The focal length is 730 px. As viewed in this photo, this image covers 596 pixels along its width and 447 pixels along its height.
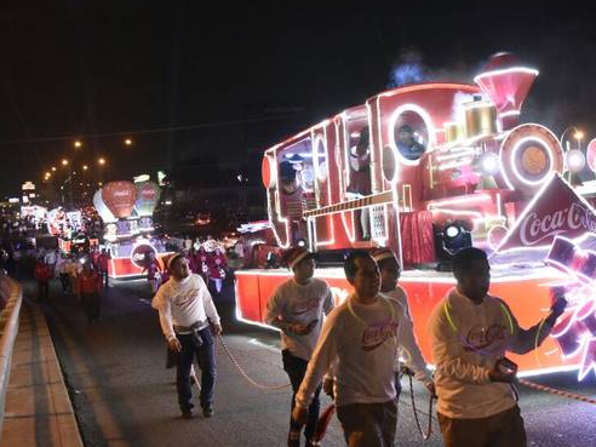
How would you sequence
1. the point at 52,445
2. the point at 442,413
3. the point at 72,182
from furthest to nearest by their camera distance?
the point at 72,182
the point at 52,445
the point at 442,413

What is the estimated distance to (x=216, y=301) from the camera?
20.2 meters

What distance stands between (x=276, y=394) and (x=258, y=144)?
4822 centimetres

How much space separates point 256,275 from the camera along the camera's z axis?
13.4m

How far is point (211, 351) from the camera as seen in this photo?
25.5 ft

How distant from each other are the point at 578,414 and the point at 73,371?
7591 mm

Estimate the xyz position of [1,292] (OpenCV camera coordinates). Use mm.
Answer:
(-8303, 1929, 21266)

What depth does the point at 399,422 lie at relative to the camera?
22.4 ft

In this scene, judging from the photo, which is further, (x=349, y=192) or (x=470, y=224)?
(x=349, y=192)

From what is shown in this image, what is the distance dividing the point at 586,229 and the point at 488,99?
2.97m

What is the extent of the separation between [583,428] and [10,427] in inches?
211

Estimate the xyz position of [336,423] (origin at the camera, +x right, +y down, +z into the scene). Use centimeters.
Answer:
(37, 193, 714)

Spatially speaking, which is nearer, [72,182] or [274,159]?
[274,159]

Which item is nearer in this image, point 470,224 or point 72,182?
point 470,224

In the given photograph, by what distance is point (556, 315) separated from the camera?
3.93 m

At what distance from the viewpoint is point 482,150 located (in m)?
9.41

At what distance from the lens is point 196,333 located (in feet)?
25.5

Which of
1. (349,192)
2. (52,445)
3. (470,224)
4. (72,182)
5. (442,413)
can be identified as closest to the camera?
(442,413)

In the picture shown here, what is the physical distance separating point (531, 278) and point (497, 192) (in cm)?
207

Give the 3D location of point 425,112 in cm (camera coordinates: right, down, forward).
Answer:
(186, -163, 1056)

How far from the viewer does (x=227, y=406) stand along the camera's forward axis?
26.4 ft

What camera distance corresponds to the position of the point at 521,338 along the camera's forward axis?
12.9 feet

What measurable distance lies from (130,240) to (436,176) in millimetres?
27407
